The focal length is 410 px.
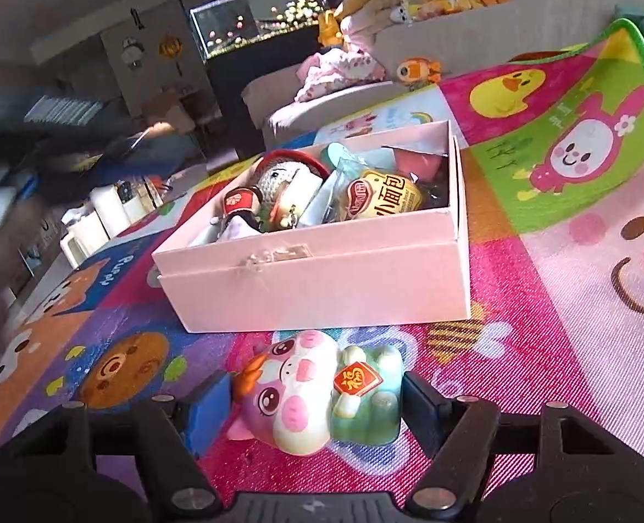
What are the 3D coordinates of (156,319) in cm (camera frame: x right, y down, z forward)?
(-13.7, 4.7, 32.0)

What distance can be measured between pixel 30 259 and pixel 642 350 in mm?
3808

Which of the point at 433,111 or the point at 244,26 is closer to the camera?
the point at 433,111

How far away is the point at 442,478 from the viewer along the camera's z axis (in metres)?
0.060

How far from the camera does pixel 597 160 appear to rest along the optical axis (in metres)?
0.261

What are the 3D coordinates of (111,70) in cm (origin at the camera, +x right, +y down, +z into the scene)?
(-285.2, -266.9, 465.8)

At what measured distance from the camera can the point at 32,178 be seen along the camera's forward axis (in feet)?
0.492

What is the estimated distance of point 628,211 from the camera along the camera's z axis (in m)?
0.210

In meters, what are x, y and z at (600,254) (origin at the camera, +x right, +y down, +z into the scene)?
(0.168, -0.007, 0.206)

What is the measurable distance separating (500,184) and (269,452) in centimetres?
29.0

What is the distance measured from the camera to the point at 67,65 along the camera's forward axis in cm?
431.0

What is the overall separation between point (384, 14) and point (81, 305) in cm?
193.6

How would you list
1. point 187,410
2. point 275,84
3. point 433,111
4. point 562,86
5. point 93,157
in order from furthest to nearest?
point 275,84 > point 433,111 > point 562,86 > point 93,157 > point 187,410

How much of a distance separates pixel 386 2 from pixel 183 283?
6.572 feet

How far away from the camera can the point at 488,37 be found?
3.722ft

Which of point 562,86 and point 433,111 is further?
point 433,111

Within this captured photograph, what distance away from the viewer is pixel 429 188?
0.799 feet

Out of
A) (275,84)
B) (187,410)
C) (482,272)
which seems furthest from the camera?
(275,84)

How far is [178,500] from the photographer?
0.170 ft

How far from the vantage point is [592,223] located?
0.230m

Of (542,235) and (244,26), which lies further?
(244,26)

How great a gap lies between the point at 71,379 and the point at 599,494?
0.341 metres

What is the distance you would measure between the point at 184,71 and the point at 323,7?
129.39 inches
